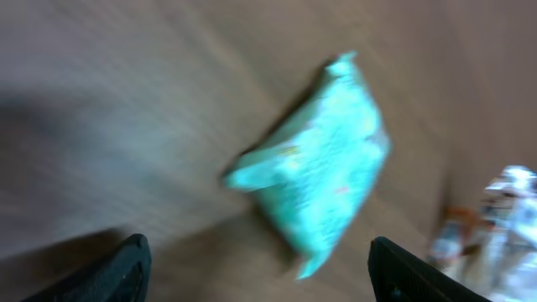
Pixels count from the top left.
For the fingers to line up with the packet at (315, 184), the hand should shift 2.8 cm right.
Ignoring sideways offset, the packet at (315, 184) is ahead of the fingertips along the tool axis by 6.4 cm.
